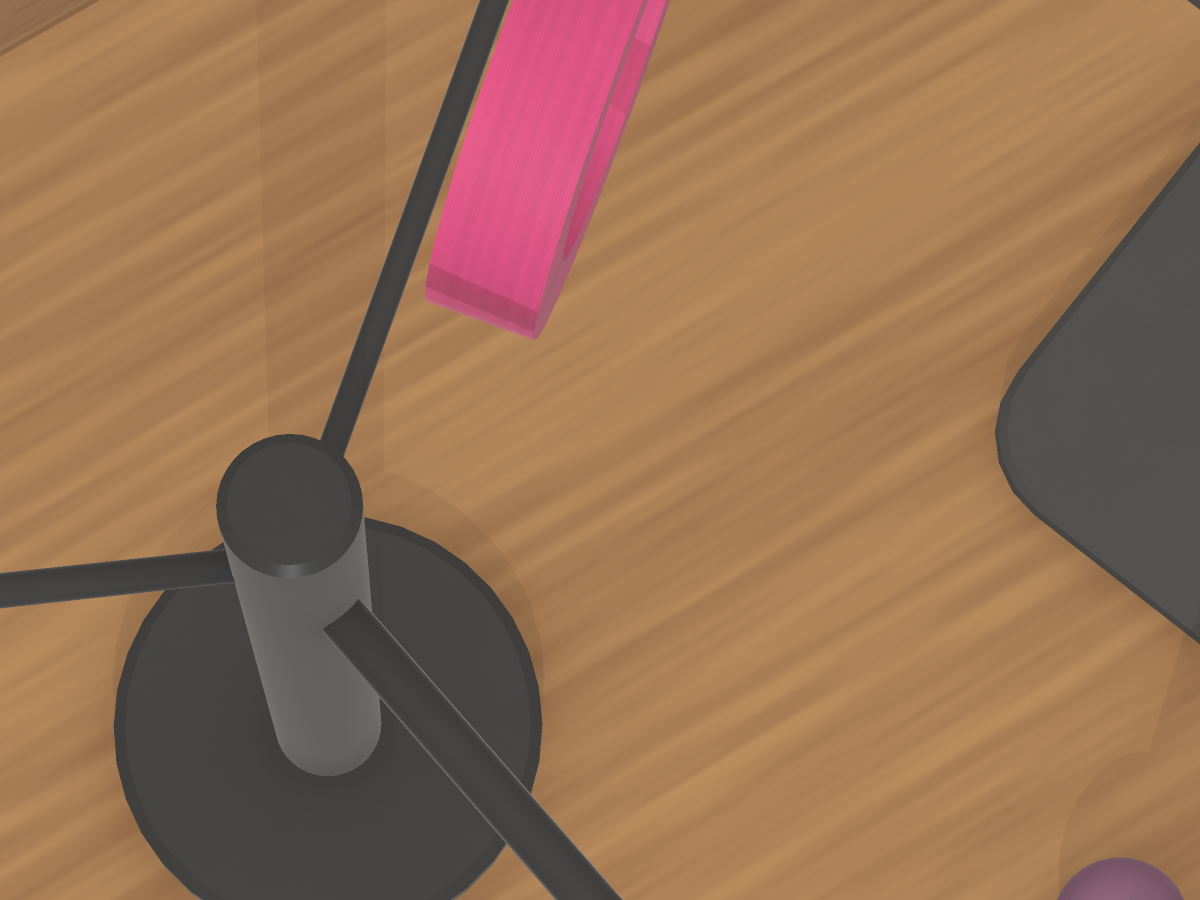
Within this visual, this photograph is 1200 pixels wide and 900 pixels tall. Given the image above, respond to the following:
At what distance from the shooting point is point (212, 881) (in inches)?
40.88

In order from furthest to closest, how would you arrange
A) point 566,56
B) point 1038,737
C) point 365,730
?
point 1038,737 → point 365,730 → point 566,56

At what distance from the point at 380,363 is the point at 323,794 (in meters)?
0.112

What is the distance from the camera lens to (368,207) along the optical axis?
1.086 m

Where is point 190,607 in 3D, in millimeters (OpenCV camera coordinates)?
(-100, 38, 1051)

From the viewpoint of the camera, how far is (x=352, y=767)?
104.0 centimetres

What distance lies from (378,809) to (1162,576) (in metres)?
0.202

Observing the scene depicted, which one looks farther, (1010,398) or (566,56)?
(1010,398)

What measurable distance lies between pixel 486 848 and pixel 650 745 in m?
0.051

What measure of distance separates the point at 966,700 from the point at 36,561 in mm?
233

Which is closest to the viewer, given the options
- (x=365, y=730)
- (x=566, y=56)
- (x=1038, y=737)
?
(x=566, y=56)

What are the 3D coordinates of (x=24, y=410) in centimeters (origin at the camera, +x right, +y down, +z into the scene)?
(-14.3, -1.0, 107.3)

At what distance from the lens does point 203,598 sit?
3.449 feet

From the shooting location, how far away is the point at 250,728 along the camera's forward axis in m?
1.046

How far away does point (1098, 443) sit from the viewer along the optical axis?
1072 mm

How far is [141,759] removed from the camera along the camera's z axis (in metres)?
1.043

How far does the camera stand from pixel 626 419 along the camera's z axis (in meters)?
1.078

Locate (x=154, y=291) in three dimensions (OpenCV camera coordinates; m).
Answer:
(-0.112, -0.040, 1.080)

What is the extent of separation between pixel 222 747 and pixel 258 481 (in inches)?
11.72

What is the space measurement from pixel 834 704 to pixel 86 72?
0.247 metres

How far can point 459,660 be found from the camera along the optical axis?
1.051m

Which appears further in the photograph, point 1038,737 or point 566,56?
point 1038,737
